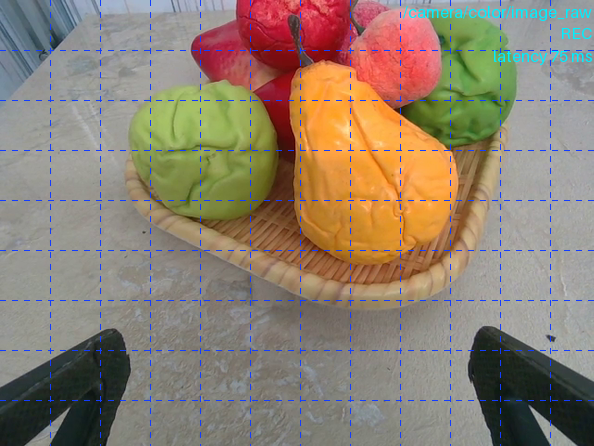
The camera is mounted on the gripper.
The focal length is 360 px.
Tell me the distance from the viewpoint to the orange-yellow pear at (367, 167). ~5 inches.
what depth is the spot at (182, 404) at ~6 inches.
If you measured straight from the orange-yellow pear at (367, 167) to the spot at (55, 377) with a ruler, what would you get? ~4 inches.
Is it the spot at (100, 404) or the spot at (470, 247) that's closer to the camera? The spot at (100, 404).
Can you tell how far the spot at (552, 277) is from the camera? ~7 inches.
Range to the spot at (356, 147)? ~5 inches.
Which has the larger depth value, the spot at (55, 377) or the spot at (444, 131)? The spot at (444, 131).
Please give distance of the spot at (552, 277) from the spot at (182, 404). ~7 inches.
